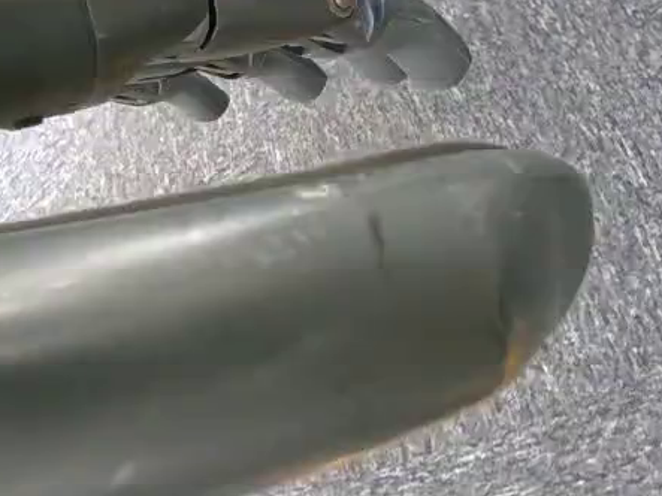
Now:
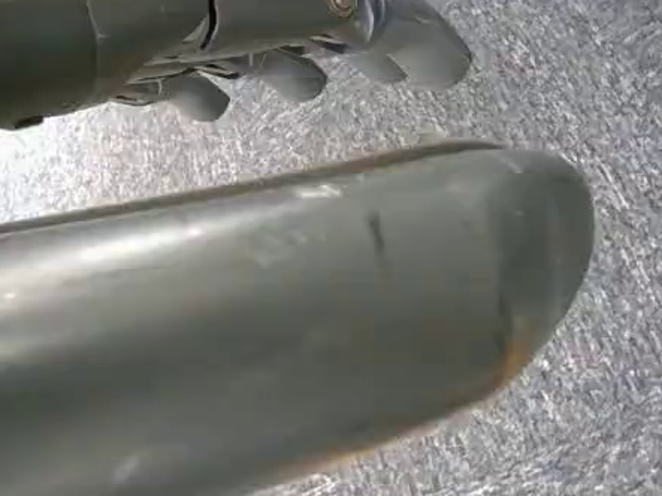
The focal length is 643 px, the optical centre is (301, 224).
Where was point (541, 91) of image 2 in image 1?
[565, 59]
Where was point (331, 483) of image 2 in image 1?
hidden
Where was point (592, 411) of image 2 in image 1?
[591, 385]
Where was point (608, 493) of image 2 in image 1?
[600, 467]
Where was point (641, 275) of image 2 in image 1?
[653, 254]
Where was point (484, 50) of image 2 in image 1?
[509, 11]
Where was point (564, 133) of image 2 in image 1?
[586, 104]
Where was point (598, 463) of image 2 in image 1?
[593, 437]
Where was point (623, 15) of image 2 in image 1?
out of view
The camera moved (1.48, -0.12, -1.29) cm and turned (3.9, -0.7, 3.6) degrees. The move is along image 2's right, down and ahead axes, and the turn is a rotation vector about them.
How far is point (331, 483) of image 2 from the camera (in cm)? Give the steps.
Same point in image 1: hidden, so can't triangulate
Depth: about 68.0 cm
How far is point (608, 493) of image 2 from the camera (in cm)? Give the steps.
Same point in image 1: (600, 467)
Lens distortion: small
With the camera's turn undone = (600, 467) rotated by (-3.9, 0.7, -3.6) degrees = (635, 500)
Parallax in x = 635 - 608 = 27 px
Pixels from centre = 635 - 301 = 334 px
Depth = (focal length * move right - pixels from centre * move ahead) / parallax = (643 * 1.48 - 334 * (-1.29)) / 27 = (951.64 - (-430.86)) / 27 = 1382.5 / 27 = 51.2 cm
